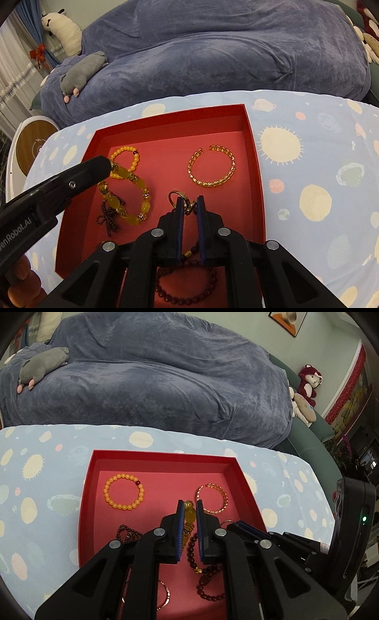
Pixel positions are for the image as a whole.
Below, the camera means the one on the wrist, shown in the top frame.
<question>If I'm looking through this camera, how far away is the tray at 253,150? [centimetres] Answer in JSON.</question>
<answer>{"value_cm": 14.4}</answer>
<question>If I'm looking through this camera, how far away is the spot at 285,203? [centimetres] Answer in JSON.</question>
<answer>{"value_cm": 14.4}</answer>
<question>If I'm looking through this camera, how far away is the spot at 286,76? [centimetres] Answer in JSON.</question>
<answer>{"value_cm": 54.5}</answer>
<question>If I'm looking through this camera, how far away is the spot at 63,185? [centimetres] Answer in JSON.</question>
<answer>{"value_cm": 7.1}</answer>
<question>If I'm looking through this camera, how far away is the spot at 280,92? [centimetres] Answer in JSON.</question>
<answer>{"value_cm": 25.0}</answer>
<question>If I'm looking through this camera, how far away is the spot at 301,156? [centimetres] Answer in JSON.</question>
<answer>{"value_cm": 16.9}</answer>
